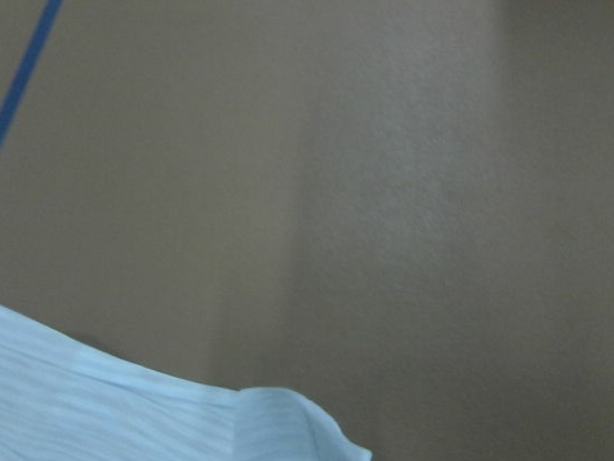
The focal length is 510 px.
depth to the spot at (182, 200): 251 millimeters
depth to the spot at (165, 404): 215 millimeters
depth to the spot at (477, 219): 230 millimeters
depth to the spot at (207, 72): 278 millimeters
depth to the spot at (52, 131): 275 millimeters
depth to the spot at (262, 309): 226 millimeters
